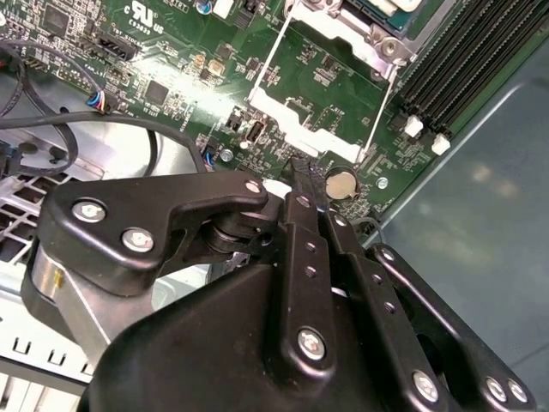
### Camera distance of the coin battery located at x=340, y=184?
21.5 cm

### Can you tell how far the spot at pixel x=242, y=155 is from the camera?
21.2 cm

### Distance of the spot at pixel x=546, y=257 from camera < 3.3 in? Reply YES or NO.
NO

